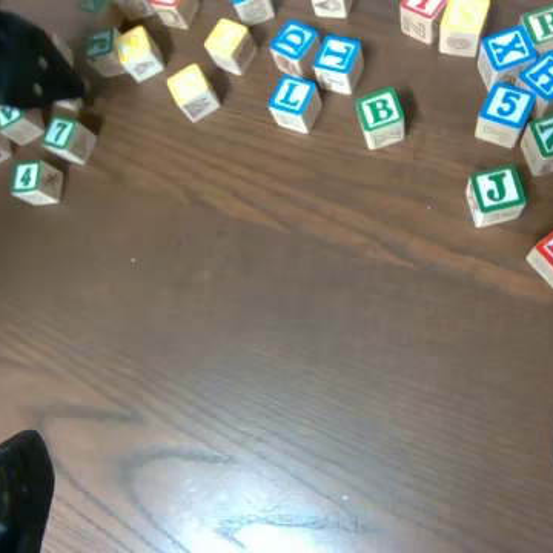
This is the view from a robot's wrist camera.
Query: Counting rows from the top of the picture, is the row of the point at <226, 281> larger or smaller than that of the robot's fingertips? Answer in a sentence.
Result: The row number is smaller for the point at <226, 281>.
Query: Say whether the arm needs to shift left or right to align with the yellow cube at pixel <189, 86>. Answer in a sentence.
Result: Measured against the claw, the yellow cube at pixel <189, 86> lies left.
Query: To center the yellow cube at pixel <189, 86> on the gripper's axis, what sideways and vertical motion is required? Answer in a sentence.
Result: It's 8.4 centimetres left and 4.0 centimetres up in the gripper's frame.
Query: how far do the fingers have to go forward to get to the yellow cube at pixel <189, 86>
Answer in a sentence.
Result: For the fingertips to be even with the yellow cube at pixel <189, 86>, the arm must advance 37.7 centimetres.
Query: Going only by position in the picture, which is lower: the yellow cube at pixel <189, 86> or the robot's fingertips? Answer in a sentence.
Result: The robot's fingertips are lower in the picture.
